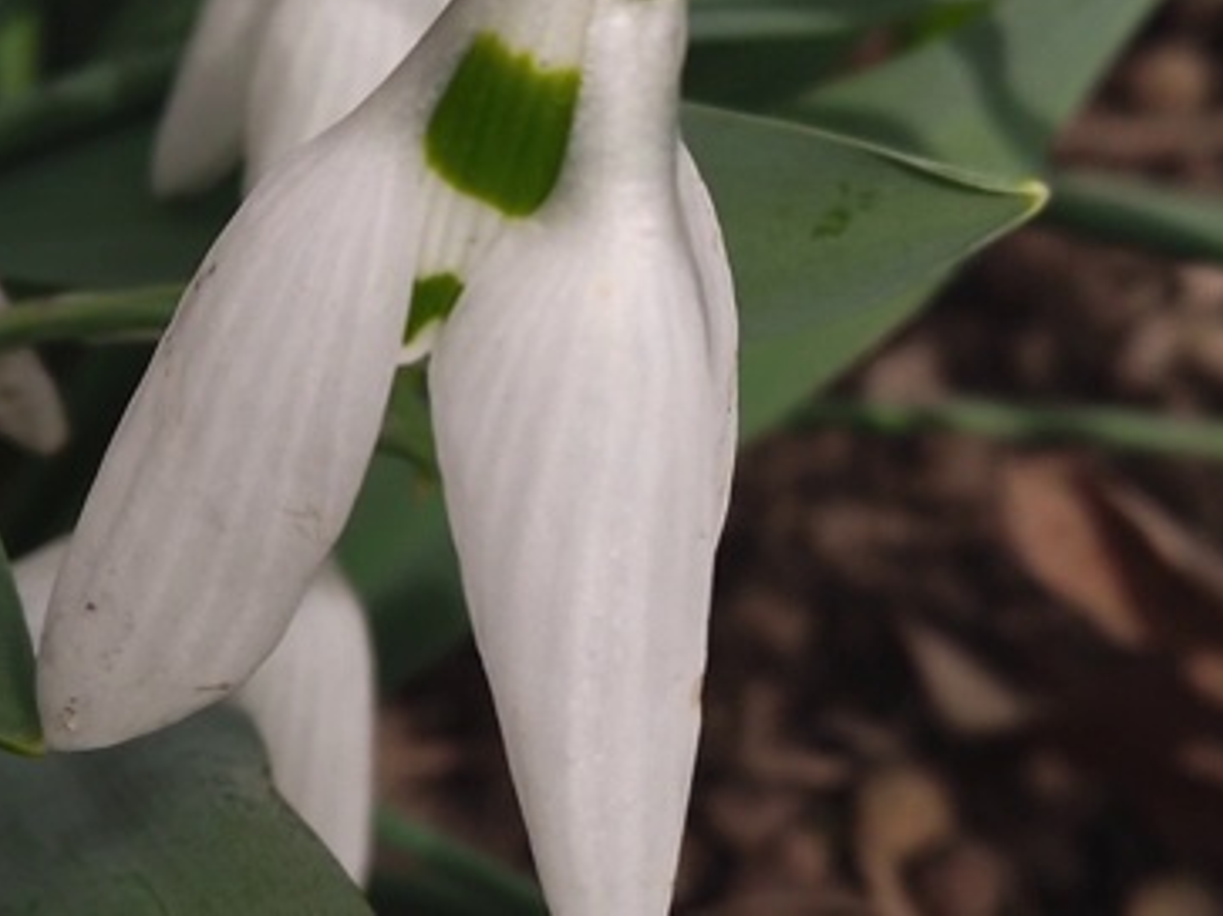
What's the depth of the white bell-shaped bloom located at <277, 705> in this frame, in centimetres?
17.0
